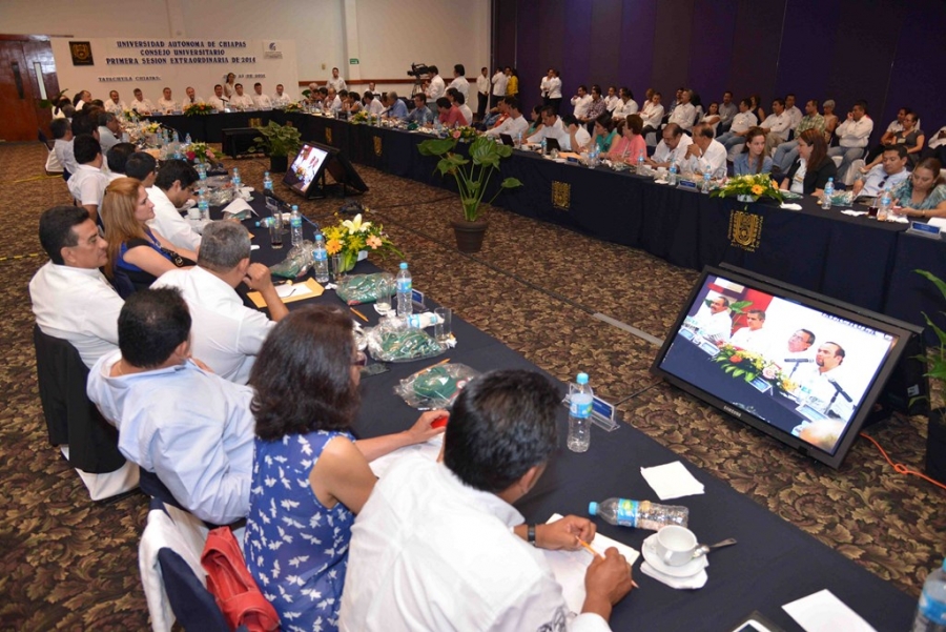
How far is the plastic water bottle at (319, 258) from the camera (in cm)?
338.3
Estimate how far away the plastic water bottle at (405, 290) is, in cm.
294.4
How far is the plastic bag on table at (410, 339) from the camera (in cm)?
257.8
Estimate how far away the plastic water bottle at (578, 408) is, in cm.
201.2
